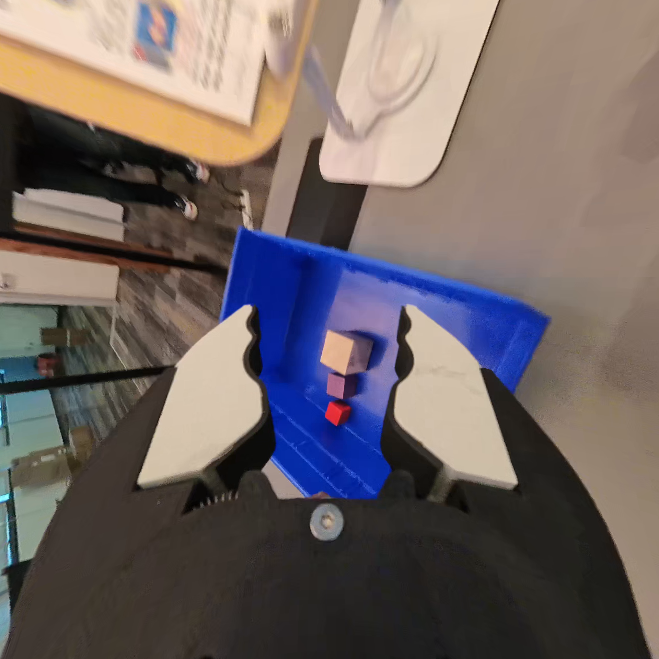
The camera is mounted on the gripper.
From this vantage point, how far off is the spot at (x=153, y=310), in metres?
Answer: 2.648
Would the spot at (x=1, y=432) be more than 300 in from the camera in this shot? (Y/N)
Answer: N
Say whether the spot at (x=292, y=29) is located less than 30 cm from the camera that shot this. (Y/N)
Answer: Y
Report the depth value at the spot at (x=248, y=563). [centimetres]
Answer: 4.4
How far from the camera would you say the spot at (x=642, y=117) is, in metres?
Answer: 0.188
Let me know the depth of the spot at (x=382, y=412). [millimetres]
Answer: 312
